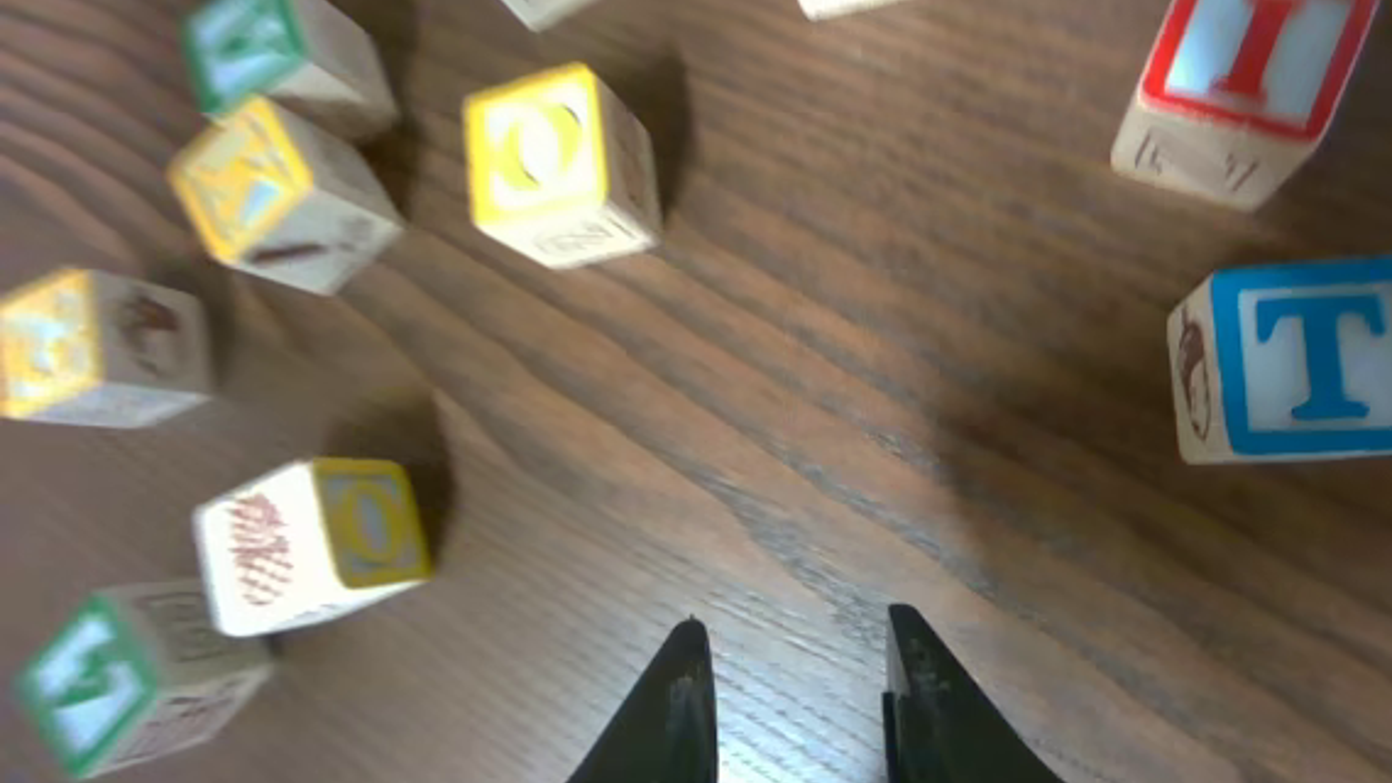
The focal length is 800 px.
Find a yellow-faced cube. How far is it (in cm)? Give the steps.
Pixel: (563, 177)
Opposite edges: (544, 74), (576, 264)
Size in the image = √((576 − 544)² + (264 − 74)²) = 193 px
Physical size ≈ 4.1 cm
Distance = focal length × physical size ÷ size in the image = 800 × 4.1 ÷ 193 = 17.0 cm
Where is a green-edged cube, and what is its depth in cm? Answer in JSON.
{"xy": [275, 45], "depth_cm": 18.3}
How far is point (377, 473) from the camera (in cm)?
18.4
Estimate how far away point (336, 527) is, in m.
0.166
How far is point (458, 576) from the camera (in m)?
0.187
